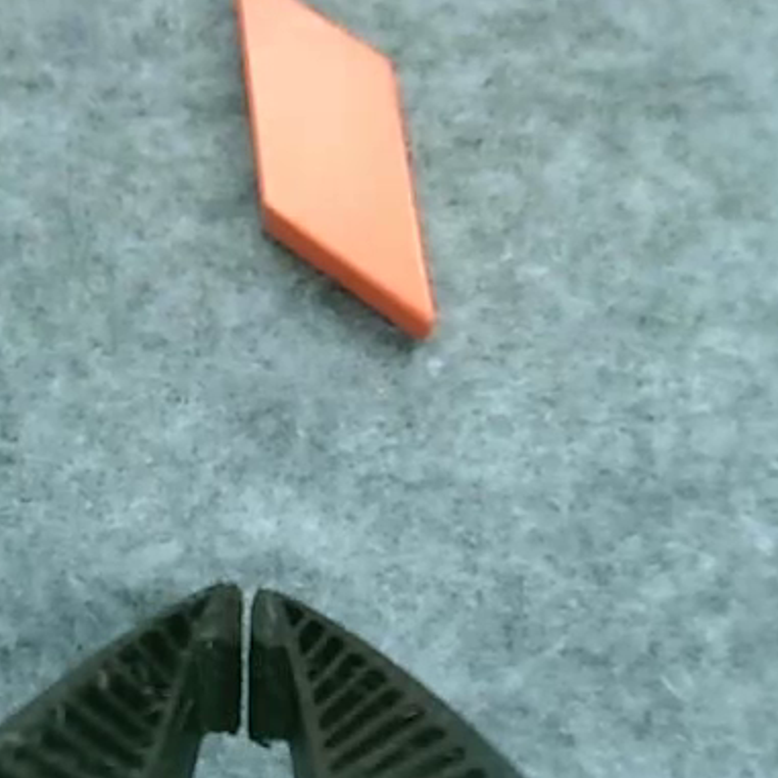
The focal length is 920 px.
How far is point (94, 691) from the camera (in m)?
0.103
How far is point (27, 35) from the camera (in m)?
0.172
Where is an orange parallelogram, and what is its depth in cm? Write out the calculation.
Location: (337, 146)
Edge pixels: (257, 164), (408, 139)
Size in the image = √((408 - 257)² + (164 - 139)²) = 153 px
True size ≈ 2.6 cm
Distance = focal length × true size / size in the image = 920 × 2.6 / 153 = 15.6 cm
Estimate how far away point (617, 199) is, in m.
0.161
